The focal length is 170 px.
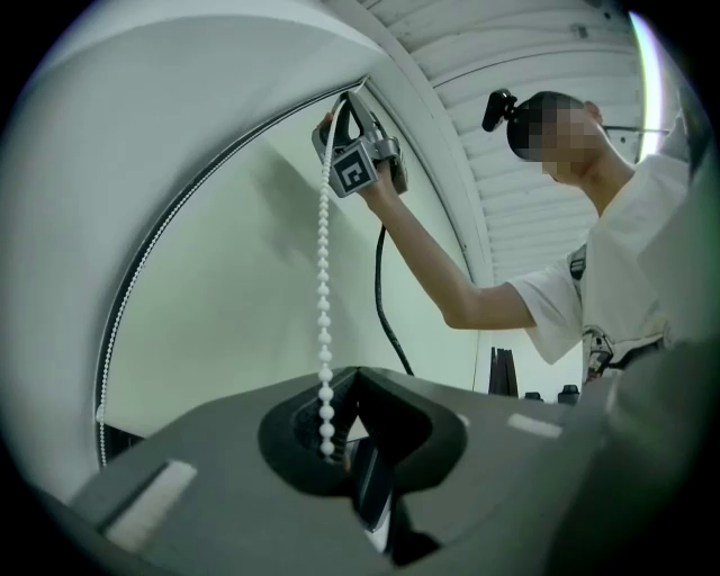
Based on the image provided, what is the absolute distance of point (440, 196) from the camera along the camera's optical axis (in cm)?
113.0

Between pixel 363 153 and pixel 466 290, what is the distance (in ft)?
0.86

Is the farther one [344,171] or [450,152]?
[450,152]

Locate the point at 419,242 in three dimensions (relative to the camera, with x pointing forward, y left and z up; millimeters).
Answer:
(259, -97, 71)

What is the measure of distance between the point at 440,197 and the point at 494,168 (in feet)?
1.98

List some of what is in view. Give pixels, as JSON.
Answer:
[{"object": "chain", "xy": [325, 291]}]

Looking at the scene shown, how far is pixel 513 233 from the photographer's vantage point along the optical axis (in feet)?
4.71

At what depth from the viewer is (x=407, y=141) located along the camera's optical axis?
33.20 inches

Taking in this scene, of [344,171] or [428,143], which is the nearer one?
[344,171]

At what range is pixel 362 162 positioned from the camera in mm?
195

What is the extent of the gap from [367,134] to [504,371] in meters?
3.12

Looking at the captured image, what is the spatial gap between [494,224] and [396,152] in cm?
192.1

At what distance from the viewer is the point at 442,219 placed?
1.11 meters

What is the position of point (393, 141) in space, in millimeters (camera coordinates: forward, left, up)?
(210, -53, 223)

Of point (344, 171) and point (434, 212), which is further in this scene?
point (434, 212)

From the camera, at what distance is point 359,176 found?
0.21 metres

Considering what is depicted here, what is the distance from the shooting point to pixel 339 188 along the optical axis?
0.759 ft

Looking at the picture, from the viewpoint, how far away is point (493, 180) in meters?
1.11
